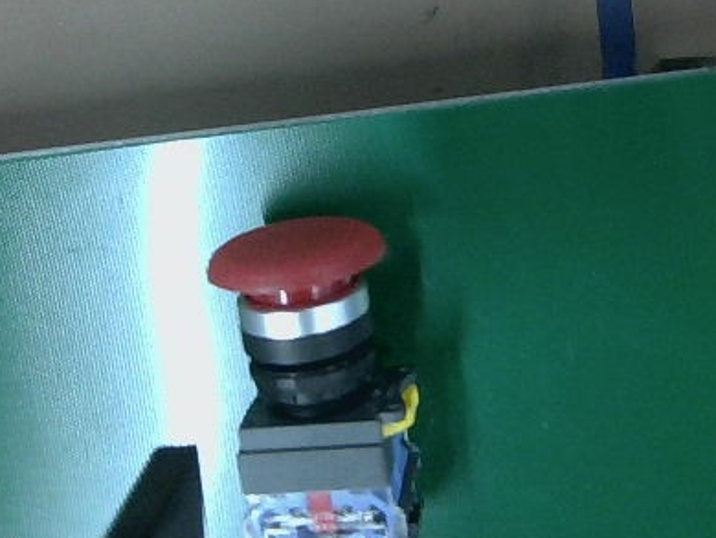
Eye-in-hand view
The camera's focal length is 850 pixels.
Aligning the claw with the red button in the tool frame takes 1.2 inches left and 1.3 inches up.
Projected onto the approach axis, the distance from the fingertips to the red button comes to 0.9 inches.
